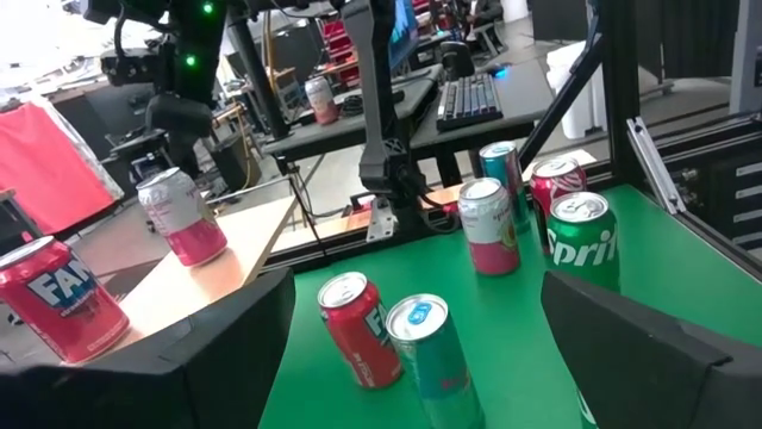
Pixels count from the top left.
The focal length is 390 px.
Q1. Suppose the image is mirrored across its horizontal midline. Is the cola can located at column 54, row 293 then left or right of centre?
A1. Left.

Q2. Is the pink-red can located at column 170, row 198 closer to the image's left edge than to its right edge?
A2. Yes.

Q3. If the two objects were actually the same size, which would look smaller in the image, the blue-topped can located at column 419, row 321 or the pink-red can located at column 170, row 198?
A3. The pink-red can.

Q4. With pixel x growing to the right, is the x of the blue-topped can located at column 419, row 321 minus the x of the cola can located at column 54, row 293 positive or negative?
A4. Positive.

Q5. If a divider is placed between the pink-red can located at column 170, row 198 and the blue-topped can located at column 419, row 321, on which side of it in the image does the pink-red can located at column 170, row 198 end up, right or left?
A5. Left.

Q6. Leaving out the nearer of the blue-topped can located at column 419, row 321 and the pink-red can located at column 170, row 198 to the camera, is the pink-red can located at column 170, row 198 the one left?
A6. Yes.

